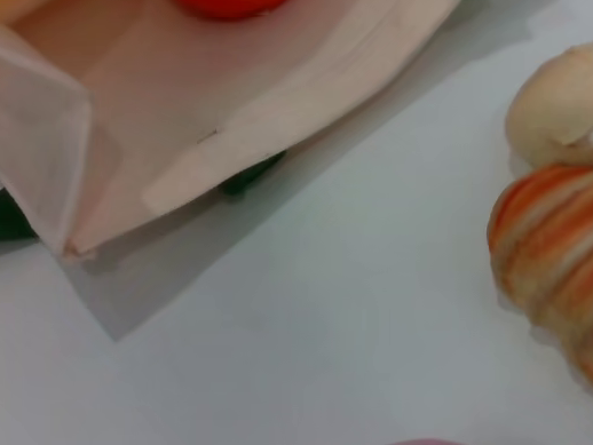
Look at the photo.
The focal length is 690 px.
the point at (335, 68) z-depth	0.338 meters.
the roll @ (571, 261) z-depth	0.233 meters.
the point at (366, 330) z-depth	0.261 meters.
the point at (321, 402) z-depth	0.246 meters.
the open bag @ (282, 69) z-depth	0.345 meters.
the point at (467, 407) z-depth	0.238 meters.
